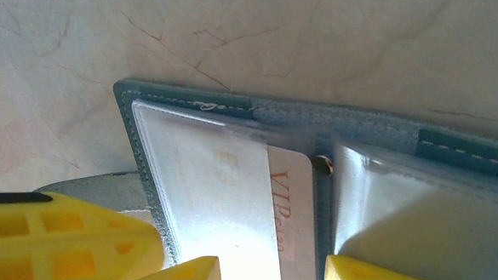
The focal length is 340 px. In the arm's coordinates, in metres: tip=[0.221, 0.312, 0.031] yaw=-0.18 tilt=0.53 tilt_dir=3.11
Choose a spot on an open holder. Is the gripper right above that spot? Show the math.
Open holder: at (364, 123)
Where the gripper would land: (288, 248)
Error right in the picture: about 0.016 m
Error up in the picture: about 0.042 m
Picture right, in the arm's axes = (cos(yaw), sin(yaw)) = (cos(-0.18), sin(-0.18)) = (0.984, -0.179)
Picture up, in the arm's axes = (-sin(yaw), cos(yaw)) = (0.179, 0.984)
Move = error right * picture right + error up * picture up = 0.016 * (0.984, -0.179) + 0.042 * (0.179, 0.984) = (0.023, 0.038) m
Goal = tip + move = (0.221, 0.312) + (0.023, 0.038) = (0.244, 0.350) m
Length of the move = sqrt(0.023^2 + 0.038^2) = 0.044 m
Lined up (within 0.02 m)? 0.044 >= 0.02, so no
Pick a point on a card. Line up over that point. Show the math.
Card: at (283, 198)
Where the gripper would land: (288, 248)
Error right in the picture: about -0.002 m
Error up in the picture: about 0.018 m
Picture right, in the arm's axes = (cos(yaw), sin(yaw)) = (cos(-0.18), sin(-0.18)) = (0.984, -0.179)
Picture up, in the arm's axes = (-sin(yaw), cos(yaw)) = (0.179, 0.984)
Move = error right * picture right + error up * picture up = -0.002 * (0.984, -0.179) + 0.018 * (0.179, 0.984) = (0.001, 0.018) m
Goal = tip + move = (0.221, 0.312) + (0.001, 0.018) = (0.222, 0.330) m
Length of the move = sqrt(0.001^2 + 0.018^2) = 0.018 m
Lined up before moving (within 0.02 m)? 0.018 < 0.02, so yes
